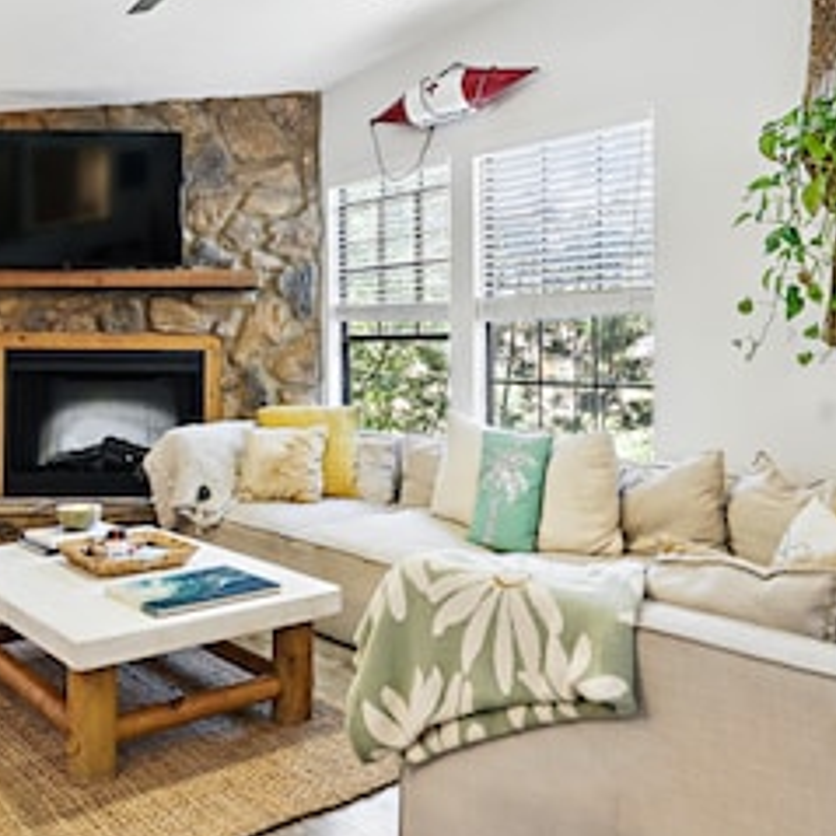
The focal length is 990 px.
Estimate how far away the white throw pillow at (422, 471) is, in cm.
437.5
